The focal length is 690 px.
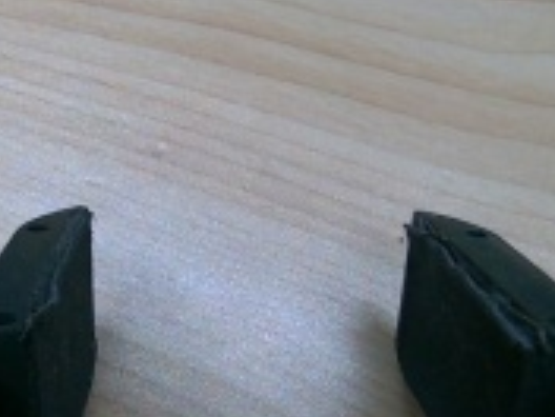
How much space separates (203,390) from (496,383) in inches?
1.82

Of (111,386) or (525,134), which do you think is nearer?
(111,386)

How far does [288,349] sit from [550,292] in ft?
0.146

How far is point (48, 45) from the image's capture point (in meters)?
0.137

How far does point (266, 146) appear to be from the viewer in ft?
0.423

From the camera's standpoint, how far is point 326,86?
13.8cm

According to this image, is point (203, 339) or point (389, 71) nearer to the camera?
point (203, 339)

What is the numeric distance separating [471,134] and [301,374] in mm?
59

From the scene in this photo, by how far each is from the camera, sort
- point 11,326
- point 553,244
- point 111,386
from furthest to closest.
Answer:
point 553,244
point 111,386
point 11,326

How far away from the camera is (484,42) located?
149mm

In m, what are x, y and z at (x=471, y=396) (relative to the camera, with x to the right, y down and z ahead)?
(0.021, 0.021, 0.077)

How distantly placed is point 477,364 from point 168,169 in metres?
0.068

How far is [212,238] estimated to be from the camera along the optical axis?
0.384ft

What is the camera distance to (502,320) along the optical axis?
0.235ft

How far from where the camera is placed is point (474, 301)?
0.076 meters

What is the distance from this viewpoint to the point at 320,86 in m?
0.138

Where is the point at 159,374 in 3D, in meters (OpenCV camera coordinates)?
(-0.018, 0.026, 0.103)

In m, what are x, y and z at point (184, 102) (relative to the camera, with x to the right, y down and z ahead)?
(-0.018, -0.020, 0.133)

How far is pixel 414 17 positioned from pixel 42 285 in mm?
107

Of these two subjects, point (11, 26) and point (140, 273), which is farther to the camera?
point (11, 26)

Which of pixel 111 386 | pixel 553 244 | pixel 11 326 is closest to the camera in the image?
pixel 11 326

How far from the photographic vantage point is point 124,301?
4.29 inches

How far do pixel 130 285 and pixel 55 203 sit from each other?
0.021m
